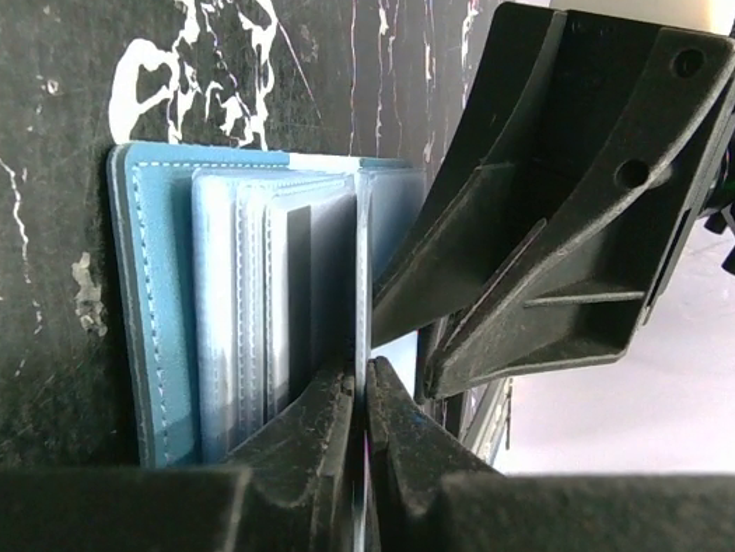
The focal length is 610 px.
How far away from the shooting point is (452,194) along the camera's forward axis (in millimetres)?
184

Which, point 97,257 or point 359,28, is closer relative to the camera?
point 97,257

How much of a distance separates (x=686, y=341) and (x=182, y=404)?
0.611 meters

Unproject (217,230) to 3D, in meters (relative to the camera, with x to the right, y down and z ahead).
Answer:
(-0.026, -0.008, 0.106)

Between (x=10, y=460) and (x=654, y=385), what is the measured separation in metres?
0.652

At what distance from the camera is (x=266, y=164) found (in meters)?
0.134

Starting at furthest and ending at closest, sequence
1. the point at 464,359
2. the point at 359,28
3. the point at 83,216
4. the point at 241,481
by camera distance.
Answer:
the point at 359,28
the point at 464,359
the point at 83,216
the point at 241,481

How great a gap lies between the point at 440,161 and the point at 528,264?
153 millimetres

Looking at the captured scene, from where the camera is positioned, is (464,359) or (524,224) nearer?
(464,359)

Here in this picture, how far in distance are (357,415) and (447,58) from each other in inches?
9.60

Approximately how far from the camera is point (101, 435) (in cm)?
9.6

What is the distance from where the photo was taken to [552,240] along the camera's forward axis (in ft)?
0.550

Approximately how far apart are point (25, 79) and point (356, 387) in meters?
0.078

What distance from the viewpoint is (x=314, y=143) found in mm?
167

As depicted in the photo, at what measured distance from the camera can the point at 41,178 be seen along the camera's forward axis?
8.3 centimetres

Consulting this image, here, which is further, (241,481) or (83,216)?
(83,216)

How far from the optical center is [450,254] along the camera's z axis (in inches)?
7.42

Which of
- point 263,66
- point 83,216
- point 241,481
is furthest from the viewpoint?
point 263,66

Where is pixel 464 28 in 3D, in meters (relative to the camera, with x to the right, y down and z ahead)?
(0.055, -0.140, 0.348)

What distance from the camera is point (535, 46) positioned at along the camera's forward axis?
0.190 m

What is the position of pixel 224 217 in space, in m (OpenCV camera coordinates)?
(-0.025, -0.010, 0.108)

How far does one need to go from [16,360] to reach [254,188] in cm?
5.0

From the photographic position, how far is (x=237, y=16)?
0.127 metres
